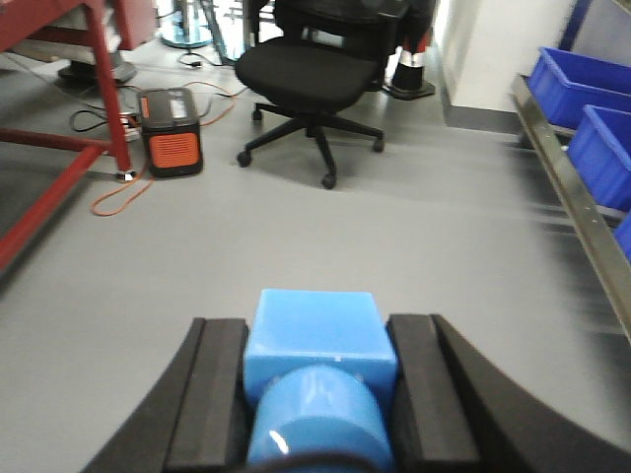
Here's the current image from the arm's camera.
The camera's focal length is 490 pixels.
[request] Along the optical axis, what's the offset from the point at [347, 19] to the point at [186, 55]? Spell it out.
[reply] Ninety-four centimetres.
[request] Find the distance between the point at [449, 96] and the camera. Spell it out.
[reply] Two hundred fifty centimetres.
[request] At what distance from the camera does the point at [447, 110] appear? Spell it out.
[reply] Two hundred forty-nine centimetres.
[request] Out of the point at [212, 60] and the point at [462, 170], which is closer in?
[reply] The point at [462, 170].
[request] The point at [90, 22] is how far from the camera? Spell it out.
[reply] One hundred fifty-five centimetres.
